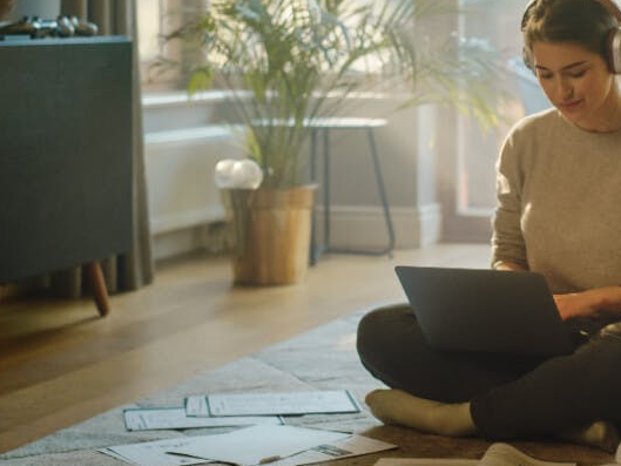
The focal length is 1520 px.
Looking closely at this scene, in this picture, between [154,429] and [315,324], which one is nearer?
[154,429]

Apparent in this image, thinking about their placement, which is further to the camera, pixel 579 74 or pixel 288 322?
pixel 288 322

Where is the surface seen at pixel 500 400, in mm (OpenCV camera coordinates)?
(337, 298, 2691)

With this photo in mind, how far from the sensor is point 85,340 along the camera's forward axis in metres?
4.00

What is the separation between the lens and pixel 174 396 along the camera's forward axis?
331 cm

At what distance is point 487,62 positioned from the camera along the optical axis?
547cm

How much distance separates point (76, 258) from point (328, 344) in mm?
751

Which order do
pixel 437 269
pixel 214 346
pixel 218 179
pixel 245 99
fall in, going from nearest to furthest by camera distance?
pixel 437 269 < pixel 214 346 < pixel 218 179 < pixel 245 99

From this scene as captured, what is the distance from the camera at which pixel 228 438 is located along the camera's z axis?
2.86m

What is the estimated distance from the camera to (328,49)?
16.0ft

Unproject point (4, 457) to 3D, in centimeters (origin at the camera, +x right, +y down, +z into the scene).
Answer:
(-55, 40, 280)

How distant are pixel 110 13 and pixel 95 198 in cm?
74

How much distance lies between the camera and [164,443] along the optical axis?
2847 millimetres

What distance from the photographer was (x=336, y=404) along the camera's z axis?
10.3 feet

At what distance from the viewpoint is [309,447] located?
276cm

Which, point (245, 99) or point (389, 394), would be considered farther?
point (245, 99)

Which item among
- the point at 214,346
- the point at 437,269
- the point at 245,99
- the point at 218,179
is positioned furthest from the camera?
the point at 245,99

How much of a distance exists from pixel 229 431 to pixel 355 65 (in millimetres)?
3236

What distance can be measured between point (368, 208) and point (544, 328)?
10.6 feet

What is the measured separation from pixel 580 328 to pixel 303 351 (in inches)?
45.3

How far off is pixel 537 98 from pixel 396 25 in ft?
2.79

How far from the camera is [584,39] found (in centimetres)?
261

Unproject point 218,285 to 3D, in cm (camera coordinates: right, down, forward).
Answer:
(-29, 17, 490)
